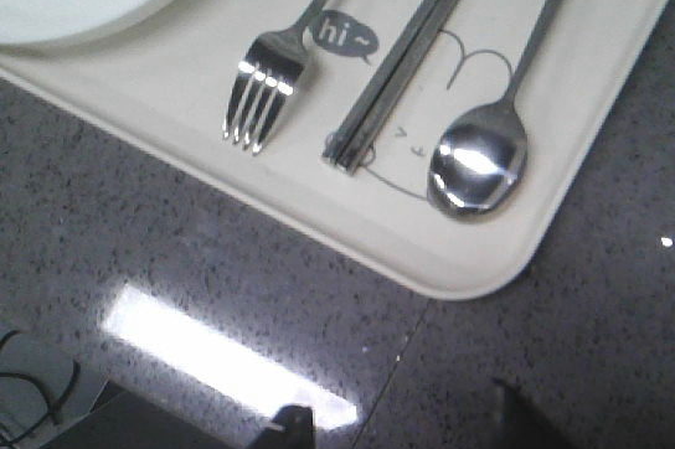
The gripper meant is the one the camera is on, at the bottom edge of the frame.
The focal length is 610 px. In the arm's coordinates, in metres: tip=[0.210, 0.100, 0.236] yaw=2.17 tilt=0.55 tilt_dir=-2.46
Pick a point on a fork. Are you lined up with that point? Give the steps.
Fork: at (274, 61)
Where the gripper would land: (423, 420)
Offset right in the picture ≈ -0.054 m
Offset up in the picture ≈ 0.142 m
Picture right, in the arm's axes = (cos(yaw), sin(yaw)) = (cos(2.17), sin(2.17)) = (-0.564, 0.826)
Picture up, in the arm's axes = (-sin(yaw), cos(yaw)) = (-0.826, -0.564)
Move = offset right × picture right + offset up × picture up = -0.054 × (-0.564, 0.826) + 0.142 × (-0.826, -0.564) = (-0.087, -0.125) m
Target = tip + move = (0.210, 0.100) + (-0.087, -0.125) = (0.123, -0.025) m
Length of the move = √((-0.087)² + (-0.125)²) = 0.152 m
Lined up (within 0.02 m)? 0.152 ≥ 0.02, so no
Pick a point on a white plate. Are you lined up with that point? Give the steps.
White plate: at (31, 20)
Where the gripper would land: (423, 420)
Offset right in the picture ≈ -0.162 m
Offset up in the picture ≈ 0.171 m
Picture right, in the arm's axes = (cos(yaw), sin(yaw)) = (cos(2.17), sin(2.17)) = (-0.564, 0.826)
Picture up, in the arm's axes = (-sin(yaw), cos(yaw)) = (-0.826, -0.564)
Move = offset right × picture right + offset up × picture up = -0.162 × (-0.564, 0.826) + 0.171 × (-0.826, -0.564) = (-0.050, -0.230) m
Target = tip + move = (0.210, 0.100) + (-0.050, -0.230) = (0.160, -0.130) m
Length of the move = √((-0.050)² + (-0.230)²) = 0.235 m
Lined up (within 0.02 m)? 0.235 ≥ 0.02, so no
